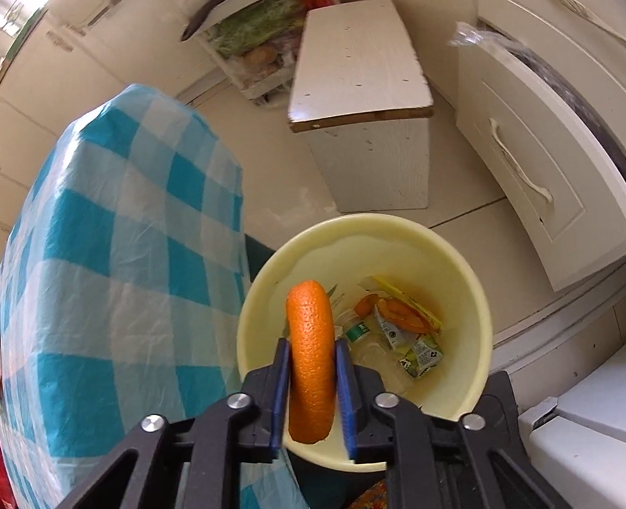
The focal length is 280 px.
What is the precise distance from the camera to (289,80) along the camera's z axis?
2.222 feet

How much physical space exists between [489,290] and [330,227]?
0.333 m

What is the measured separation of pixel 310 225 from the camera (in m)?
0.562

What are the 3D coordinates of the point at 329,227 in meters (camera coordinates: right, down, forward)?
(0.014, -0.025, 0.253)

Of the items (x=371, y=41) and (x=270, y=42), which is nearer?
(x=371, y=41)

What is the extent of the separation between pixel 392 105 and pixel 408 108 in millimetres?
18

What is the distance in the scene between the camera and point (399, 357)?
0.379 m

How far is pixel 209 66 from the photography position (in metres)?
0.763

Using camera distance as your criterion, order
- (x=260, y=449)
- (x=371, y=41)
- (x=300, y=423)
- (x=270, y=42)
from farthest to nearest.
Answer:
(x=270, y=42) → (x=371, y=41) → (x=300, y=423) → (x=260, y=449)

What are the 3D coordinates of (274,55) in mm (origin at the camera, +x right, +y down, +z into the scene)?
(-103, -542, 619)

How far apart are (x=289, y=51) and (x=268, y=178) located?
1.237ft

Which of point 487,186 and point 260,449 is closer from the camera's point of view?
point 260,449

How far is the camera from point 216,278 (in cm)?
28.2

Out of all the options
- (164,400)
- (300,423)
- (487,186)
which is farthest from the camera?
(487,186)

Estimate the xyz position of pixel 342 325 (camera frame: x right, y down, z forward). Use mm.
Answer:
(46, 108, 420)

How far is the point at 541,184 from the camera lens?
25.0 cm

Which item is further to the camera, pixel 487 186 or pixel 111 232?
pixel 487 186

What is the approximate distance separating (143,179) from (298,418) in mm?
234

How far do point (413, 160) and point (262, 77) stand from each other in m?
0.526

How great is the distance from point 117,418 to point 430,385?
0.336 meters

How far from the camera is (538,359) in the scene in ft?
1.120

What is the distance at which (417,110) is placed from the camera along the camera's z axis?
0.262 m
